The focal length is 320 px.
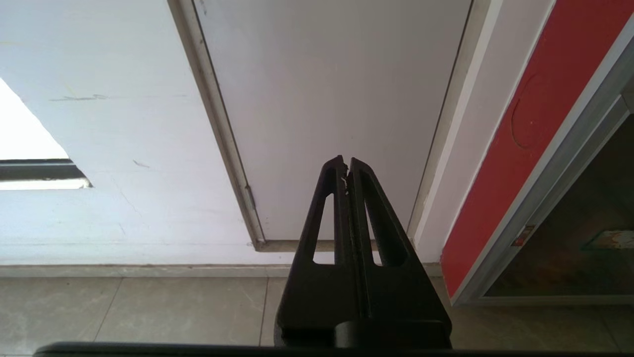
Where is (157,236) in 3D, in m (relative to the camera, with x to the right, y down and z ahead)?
(-0.553, 0.196, 1.110)

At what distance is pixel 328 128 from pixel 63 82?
0.58 metres

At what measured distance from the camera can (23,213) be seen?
1038 mm

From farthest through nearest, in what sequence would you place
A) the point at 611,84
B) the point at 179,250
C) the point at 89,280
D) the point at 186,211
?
the point at 89,280 → the point at 179,250 → the point at 186,211 → the point at 611,84

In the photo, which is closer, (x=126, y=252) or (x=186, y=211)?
(x=186, y=211)

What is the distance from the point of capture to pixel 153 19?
58.5cm

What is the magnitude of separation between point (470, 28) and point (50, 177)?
1165 millimetres

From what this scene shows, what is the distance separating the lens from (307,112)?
0.77 m

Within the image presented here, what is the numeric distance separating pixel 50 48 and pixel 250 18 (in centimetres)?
39.8

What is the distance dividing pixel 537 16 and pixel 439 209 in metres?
0.55

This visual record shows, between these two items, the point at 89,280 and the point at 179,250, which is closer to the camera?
the point at 179,250

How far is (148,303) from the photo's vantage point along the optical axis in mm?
1231

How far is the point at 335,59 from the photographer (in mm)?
670

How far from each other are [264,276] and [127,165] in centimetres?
65.7

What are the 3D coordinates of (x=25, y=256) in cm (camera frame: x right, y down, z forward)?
(-113.6, 29.8, 124.1)

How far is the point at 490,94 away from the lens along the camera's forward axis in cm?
68.6

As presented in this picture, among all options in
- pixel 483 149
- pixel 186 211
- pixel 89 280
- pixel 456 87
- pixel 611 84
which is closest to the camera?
pixel 611 84

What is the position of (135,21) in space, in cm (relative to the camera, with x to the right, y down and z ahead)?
(-33.3, -29.0, 58.7)

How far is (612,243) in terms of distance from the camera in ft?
2.48

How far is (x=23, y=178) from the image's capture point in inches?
37.33

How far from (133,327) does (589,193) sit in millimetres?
1426

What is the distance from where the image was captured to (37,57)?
25.25 inches

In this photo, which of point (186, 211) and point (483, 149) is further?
point (186, 211)
